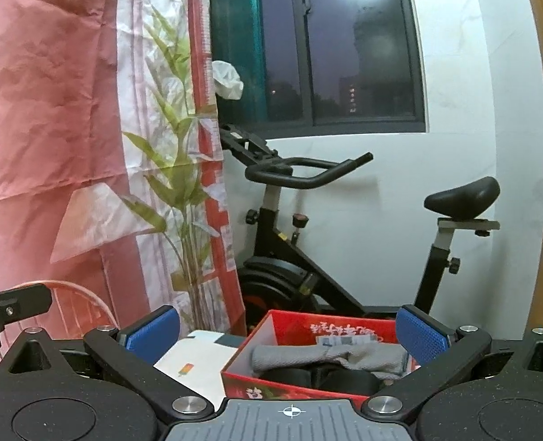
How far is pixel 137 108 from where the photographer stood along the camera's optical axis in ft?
2.187

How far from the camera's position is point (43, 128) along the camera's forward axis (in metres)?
0.455

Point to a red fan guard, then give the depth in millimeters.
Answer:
(67, 310), 503 millimeters

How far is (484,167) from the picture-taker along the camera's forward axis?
103.9 cm

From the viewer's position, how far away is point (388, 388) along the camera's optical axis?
64 millimetres

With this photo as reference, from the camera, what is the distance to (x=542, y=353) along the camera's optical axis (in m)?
0.068

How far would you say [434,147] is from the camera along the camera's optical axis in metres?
1.106

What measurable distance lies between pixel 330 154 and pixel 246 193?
1.328ft

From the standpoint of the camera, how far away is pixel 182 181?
0.826 meters

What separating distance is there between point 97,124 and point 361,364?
66.3 cm

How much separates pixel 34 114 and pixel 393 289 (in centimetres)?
132.2

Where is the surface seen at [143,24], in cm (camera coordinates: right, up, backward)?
(-31.0, 46.5, -64.6)

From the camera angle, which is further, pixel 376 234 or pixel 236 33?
pixel 236 33

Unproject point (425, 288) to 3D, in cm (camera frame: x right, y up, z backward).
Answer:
(48.6, -21.4, -95.8)

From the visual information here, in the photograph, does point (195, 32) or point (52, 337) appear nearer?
point (52, 337)

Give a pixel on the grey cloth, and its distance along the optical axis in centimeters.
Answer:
(330, 354), 54.6 centimeters

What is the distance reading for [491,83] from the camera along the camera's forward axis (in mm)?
947

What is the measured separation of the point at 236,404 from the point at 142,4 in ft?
2.808

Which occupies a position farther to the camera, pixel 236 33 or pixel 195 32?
pixel 236 33
